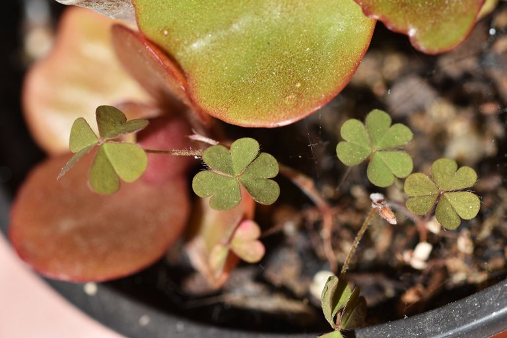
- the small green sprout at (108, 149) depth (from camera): 10.5 centimetres
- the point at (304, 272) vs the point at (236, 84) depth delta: 2.1 centimetres
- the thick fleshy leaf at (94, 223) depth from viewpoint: 12.6 centimetres
